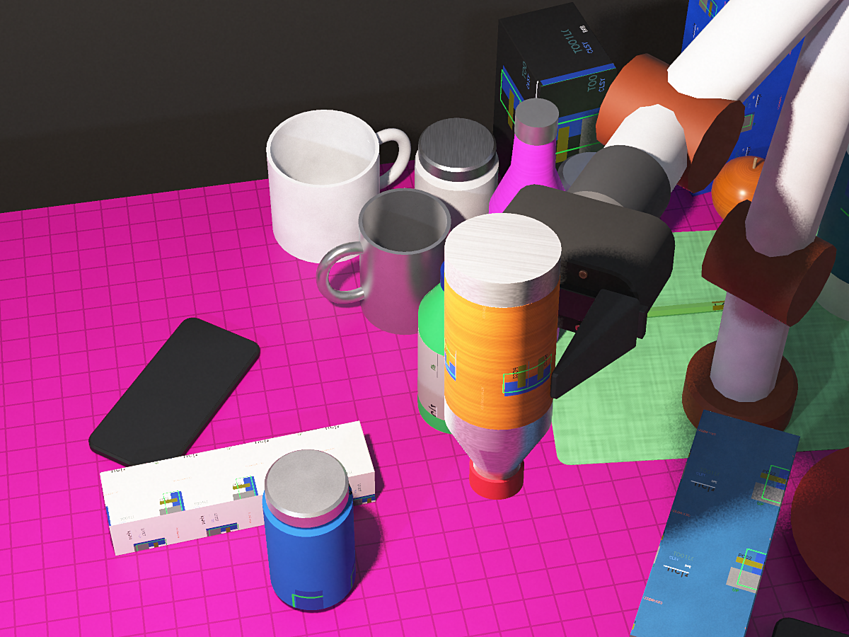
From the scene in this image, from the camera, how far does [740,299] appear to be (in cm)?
123.2

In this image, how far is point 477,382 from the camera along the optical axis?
2.938 feet

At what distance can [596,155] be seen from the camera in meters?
1.044

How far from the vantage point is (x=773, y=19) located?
3.463ft

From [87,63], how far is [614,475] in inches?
29.43

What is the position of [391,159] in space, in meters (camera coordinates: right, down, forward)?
(-0.036, -0.173, 1.930)

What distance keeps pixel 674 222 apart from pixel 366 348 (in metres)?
0.289

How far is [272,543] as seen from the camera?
1179 mm

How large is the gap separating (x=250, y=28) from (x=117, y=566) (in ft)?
2.261

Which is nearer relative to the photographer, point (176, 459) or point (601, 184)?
point (601, 184)

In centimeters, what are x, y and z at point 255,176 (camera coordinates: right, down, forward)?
(-18.2, -15.3, 191.0)

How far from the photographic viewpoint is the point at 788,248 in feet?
3.899

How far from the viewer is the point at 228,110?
6.013 feet

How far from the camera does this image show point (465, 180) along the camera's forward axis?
138.5 cm

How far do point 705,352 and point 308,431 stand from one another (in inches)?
12.05

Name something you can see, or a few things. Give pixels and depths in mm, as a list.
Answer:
- bottle (499, 343): 876 mm
- phone (175, 395): 1340 mm

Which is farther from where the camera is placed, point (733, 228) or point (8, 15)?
point (8, 15)

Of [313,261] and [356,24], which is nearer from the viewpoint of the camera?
[313,261]
